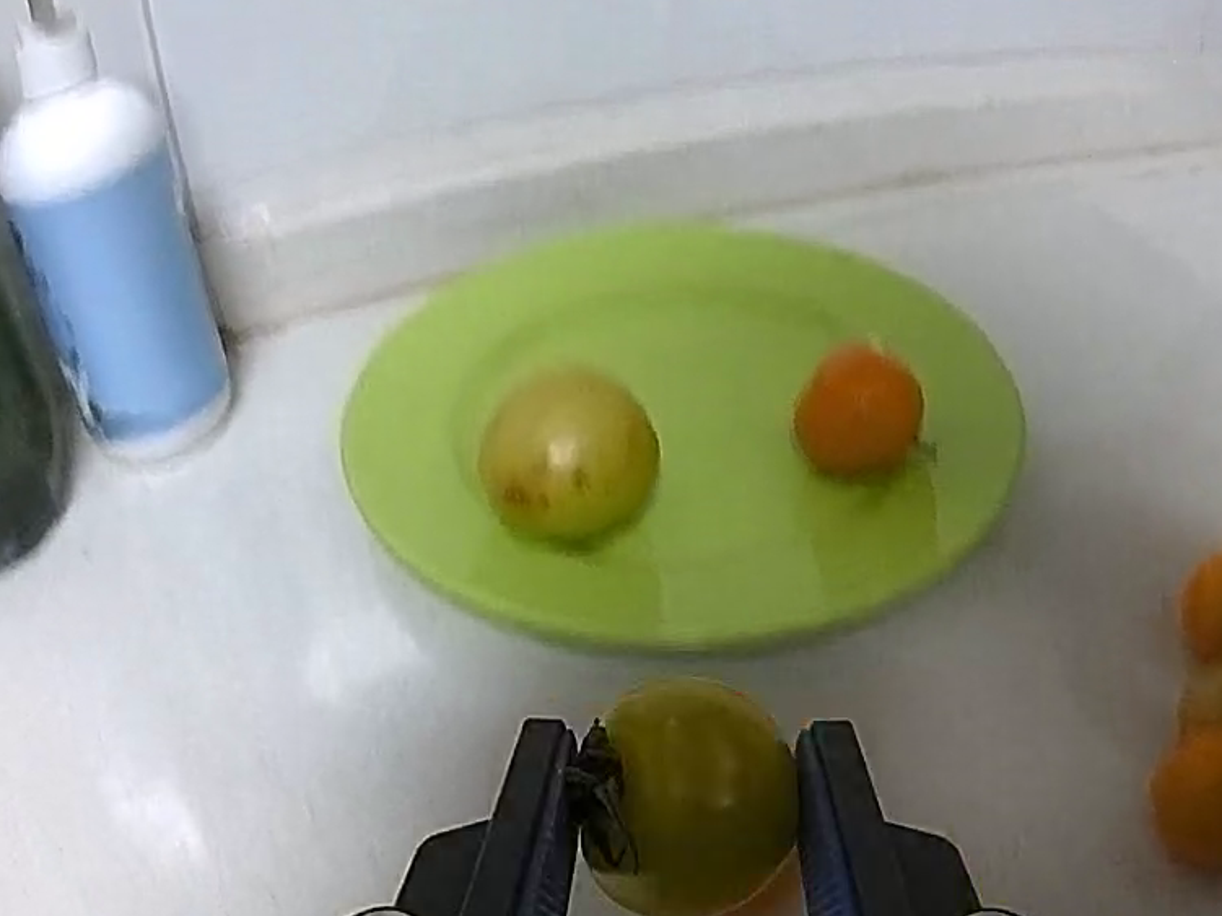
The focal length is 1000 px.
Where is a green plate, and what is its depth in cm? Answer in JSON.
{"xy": [698, 596], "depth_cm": 26.1}
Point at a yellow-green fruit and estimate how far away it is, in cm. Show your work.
Position in the image: (571, 453)
Opposite edges: (531, 540), (608, 376)
Span in the image = sqrt((608 - 531)**2 + (540 - 376)**2) = 181 px
Real span ~ 4.9 cm
Depth = focal length * real span / span in the image = 1000 * 4.9 / 181 = 27.1 cm
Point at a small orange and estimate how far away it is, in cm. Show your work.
Position in the image: (861, 409)
Opposite edges: (859, 342), (859, 484)
Span in the image = 484 - 342 = 142 px
Real span ~ 4.2 cm
Depth = focal length * real span / span in the image = 1000 * 4.2 / 142 = 29.6 cm
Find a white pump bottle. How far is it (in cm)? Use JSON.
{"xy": [113, 254], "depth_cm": 27.0}
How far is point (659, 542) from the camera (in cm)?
28.6
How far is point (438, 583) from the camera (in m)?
0.255
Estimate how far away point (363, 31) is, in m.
0.350
